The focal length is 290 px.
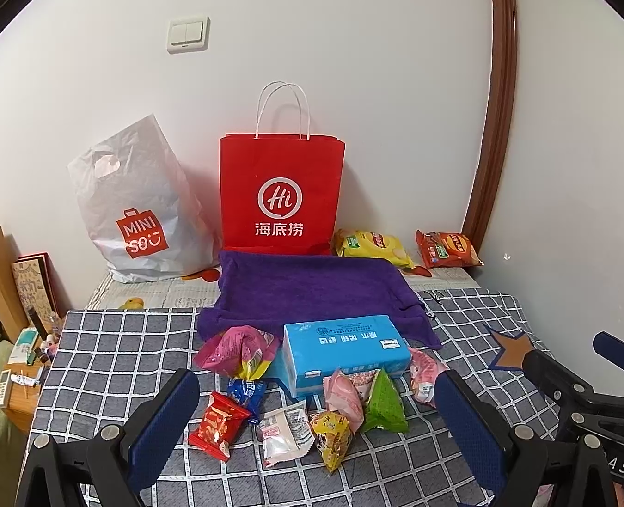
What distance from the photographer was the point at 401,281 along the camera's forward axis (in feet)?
1.775

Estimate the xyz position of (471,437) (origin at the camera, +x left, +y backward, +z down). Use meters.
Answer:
(-0.051, -0.066, 0.056)

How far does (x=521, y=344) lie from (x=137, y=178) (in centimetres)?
76.9

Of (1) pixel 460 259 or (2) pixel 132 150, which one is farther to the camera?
(1) pixel 460 259

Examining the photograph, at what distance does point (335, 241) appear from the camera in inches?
26.60

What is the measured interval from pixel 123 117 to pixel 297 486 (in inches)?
28.95

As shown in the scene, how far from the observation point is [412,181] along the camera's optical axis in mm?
704

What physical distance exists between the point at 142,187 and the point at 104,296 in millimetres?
237

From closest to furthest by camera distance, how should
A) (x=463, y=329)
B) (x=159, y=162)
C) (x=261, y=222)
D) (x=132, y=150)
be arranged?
(x=132, y=150) < (x=159, y=162) < (x=463, y=329) < (x=261, y=222)

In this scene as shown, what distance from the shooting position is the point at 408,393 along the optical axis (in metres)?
0.341

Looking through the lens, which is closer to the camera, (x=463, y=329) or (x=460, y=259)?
(x=463, y=329)

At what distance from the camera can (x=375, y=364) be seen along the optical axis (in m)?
0.325

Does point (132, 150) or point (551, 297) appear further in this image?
point (551, 297)

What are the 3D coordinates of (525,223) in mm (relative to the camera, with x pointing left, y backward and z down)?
(-556, -592, -99)

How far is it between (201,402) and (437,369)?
0.999 feet

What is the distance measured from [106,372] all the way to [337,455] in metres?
0.339

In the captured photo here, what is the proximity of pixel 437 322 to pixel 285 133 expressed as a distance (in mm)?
500

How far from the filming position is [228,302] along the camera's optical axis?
44.3cm

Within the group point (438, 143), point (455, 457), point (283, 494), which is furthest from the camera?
point (438, 143)

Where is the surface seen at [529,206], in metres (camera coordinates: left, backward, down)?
(-0.558, -0.574, -0.142)

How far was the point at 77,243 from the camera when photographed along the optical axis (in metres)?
0.579

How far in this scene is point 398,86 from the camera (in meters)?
0.579

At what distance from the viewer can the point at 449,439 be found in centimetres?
26.8
